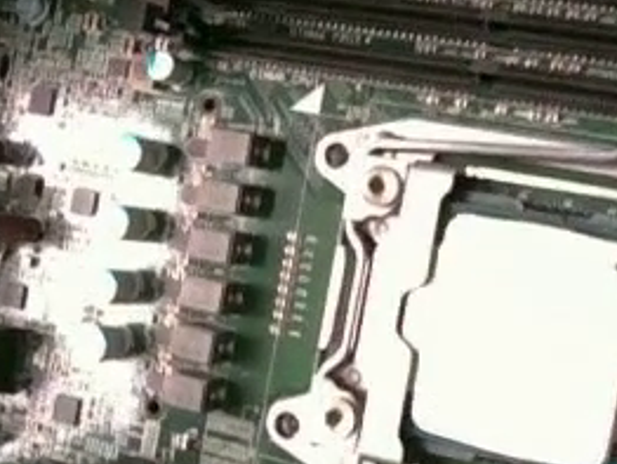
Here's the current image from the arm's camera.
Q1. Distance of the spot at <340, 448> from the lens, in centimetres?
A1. Close to 18 cm.

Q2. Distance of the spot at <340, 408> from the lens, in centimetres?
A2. Close to 18 cm.

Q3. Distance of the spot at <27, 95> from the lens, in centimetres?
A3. Close to 23 cm.

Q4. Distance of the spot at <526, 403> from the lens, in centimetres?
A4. Close to 16 cm.

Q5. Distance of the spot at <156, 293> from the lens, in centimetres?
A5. Close to 21 cm.

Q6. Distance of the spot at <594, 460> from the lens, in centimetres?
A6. Close to 16 cm.

